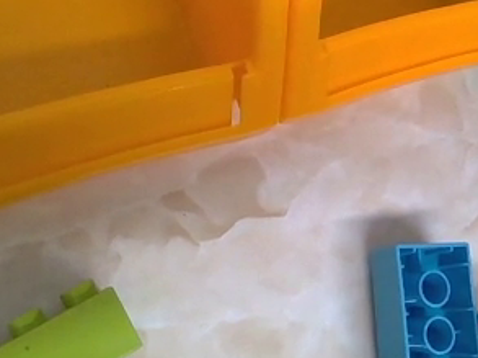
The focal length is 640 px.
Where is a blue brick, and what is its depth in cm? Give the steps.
Pixel: (428, 350)
Opposite edges: (378, 345), (477, 334)
Size in pixels = √((477 - 378)² + (345 - 334)²) = 100 px
Physical size ≈ 3.6 cm
Depth = focal length · physical size / size in pixels = 640 · 3.6 / 100 = 23.0 cm
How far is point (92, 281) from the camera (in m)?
0.202
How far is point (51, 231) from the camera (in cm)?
20.8
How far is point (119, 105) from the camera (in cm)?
18.5
